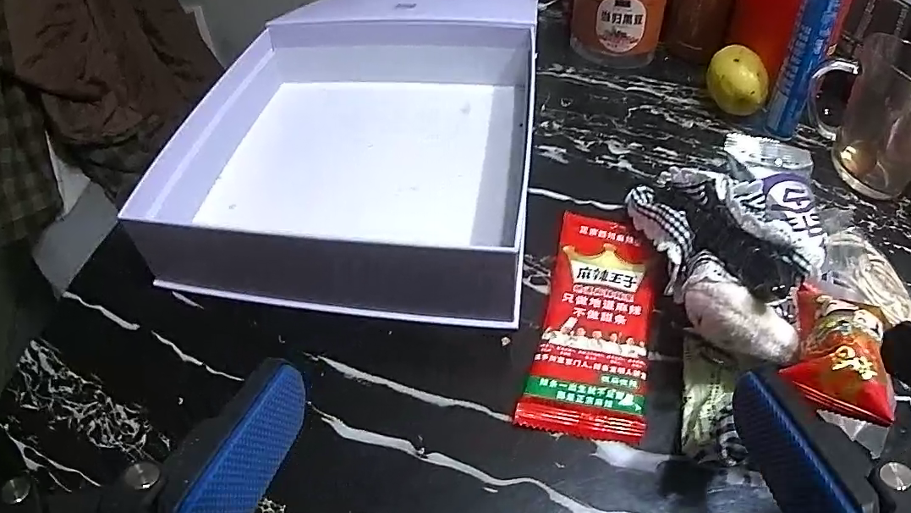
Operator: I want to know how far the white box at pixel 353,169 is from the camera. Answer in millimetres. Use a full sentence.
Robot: Measured from the camera, the white box at pixel 353,169 is 336 millimetres away.
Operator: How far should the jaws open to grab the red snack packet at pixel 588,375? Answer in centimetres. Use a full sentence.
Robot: The physical width of the red snack packet at pixel 588,375 comes out to 5.2 centimetres.
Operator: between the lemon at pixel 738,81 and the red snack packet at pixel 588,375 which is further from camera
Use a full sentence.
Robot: For the lemon at pixel 738,81 versus the red snack packet at pixel 588,375, the deeper object is the lemon.
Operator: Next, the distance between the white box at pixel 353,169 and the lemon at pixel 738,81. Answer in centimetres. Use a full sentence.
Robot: The actual distance between the white box at pixel 353,169 and the lemon at pixel 738,81 is close to 29.4 centimetres.
